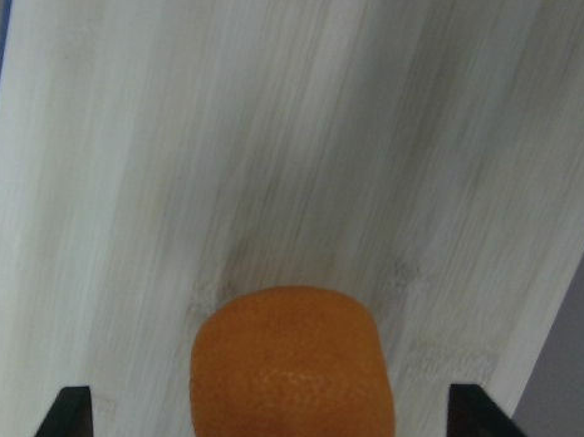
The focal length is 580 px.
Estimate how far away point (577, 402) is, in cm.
26.0
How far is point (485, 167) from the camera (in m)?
0.228
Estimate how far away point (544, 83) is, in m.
0.219
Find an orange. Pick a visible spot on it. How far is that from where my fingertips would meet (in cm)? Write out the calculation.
Where the fingertips would meet: pixel (264, 400), depth ≈ 16.0 cm
Orange: pixel (292, 384), depth ≈ 18.1 cm
Forward = object depth − fingertip depth = 18.1 − 16.0 = 2.1 cm
Right of the fingertips ≈ 1.0 cm
Down from the fingertips ≈ 0.3 cm
Distance = √(forward² + right² + down²) = √(2.1² + 1.0² + 0.3²) = 2.3 cm
